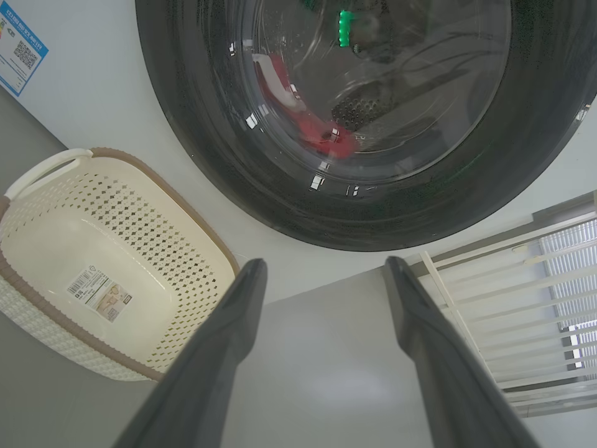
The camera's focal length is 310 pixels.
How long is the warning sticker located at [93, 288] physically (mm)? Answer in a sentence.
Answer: The length of the warning sticker located at [93, 288] is about 80 mm.
